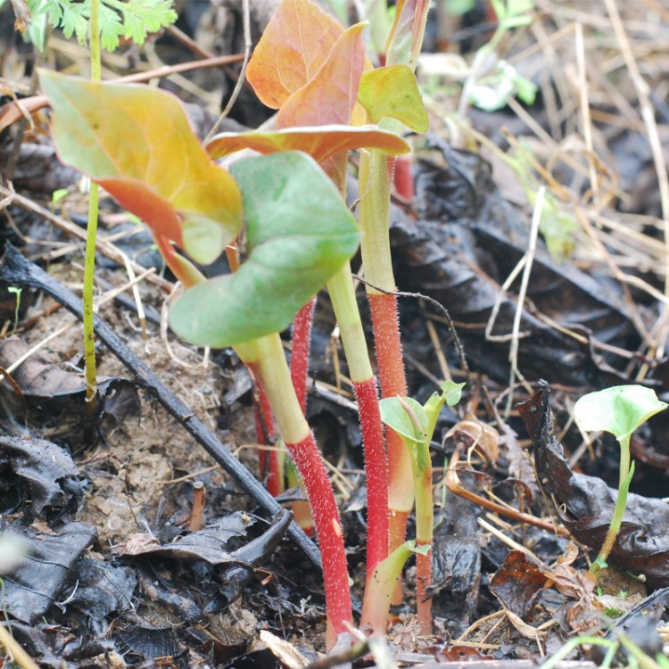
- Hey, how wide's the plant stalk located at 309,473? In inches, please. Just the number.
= 0.2
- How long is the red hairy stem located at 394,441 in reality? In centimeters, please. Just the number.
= 7.4
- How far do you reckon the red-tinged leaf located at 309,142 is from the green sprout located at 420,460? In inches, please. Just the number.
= 3.0
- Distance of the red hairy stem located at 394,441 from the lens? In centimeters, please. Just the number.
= 24.7
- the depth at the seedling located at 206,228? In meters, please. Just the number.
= 0.206
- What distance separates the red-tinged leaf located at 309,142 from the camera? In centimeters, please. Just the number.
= 20.8
